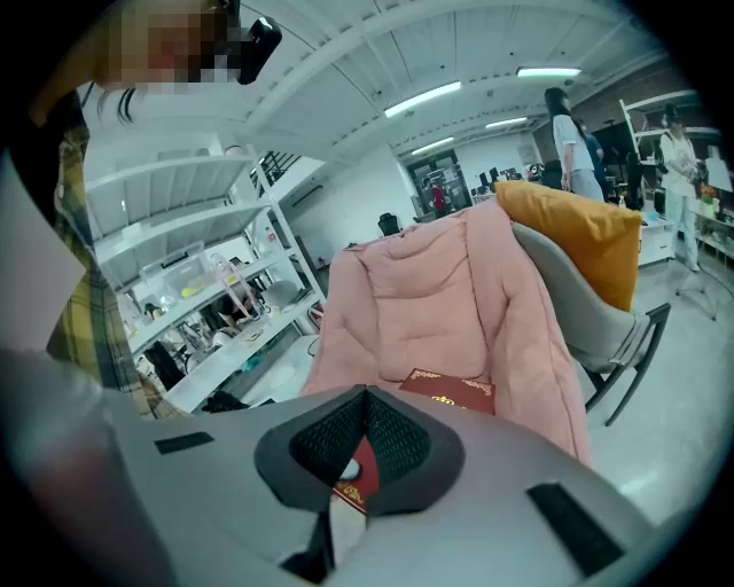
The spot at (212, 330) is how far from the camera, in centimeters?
146.4

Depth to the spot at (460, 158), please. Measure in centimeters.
384.4

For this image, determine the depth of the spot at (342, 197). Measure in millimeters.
4494

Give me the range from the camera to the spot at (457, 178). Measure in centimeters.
429.9

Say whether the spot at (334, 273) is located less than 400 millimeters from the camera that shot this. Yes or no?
no

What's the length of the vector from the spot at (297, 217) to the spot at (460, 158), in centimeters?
531.8

